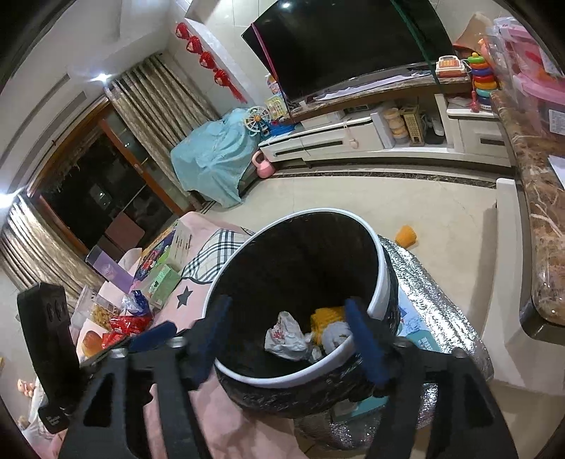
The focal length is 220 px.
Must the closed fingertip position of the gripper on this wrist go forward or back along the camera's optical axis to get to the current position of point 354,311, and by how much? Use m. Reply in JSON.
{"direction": "back", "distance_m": 0.029}

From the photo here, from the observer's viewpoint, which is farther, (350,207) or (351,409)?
(350,207)

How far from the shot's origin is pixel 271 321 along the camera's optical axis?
0.289 metres

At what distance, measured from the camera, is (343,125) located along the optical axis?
107.4 centimetres

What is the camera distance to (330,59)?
91.0 cm

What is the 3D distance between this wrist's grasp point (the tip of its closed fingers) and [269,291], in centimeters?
17.6

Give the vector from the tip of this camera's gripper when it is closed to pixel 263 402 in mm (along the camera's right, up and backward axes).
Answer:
(-18, -83, 0)

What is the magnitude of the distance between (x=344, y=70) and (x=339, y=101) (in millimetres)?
225

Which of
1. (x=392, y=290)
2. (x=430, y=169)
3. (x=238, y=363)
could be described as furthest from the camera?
(x=430, y=169)

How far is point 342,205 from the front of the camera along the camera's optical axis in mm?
1111

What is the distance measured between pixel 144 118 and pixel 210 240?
257.0 centimetres

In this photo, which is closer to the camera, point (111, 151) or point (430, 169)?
point (430, 169)

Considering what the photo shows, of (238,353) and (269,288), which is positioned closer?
(238,353)

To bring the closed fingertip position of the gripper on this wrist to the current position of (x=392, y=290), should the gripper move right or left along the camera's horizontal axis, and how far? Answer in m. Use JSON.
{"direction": "right", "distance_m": 0.083}

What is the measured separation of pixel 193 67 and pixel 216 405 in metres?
3.004

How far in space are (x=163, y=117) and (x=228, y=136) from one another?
3.741 ft

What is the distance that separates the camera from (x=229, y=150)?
1744mm

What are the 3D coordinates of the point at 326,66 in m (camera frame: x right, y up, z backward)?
(0.237, 1.052, -0.965)

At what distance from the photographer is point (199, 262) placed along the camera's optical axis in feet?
1.300

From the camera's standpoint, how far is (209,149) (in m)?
1.870

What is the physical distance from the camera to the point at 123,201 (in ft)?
9.400

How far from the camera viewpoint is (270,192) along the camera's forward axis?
5.626 feet

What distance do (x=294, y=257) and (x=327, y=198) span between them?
39.04 inches

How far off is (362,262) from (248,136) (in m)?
1.847

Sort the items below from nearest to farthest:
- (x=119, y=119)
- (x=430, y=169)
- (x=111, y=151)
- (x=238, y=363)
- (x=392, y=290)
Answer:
(x=392, y=290), (x=238, y=363), (x=430, y=169), (x=119, y=119), (x=111, y=151)

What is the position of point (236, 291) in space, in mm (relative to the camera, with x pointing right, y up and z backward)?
(-66, -64, -273)

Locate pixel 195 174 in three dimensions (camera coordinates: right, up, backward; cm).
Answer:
(-93.3, 69.6, -200.2)
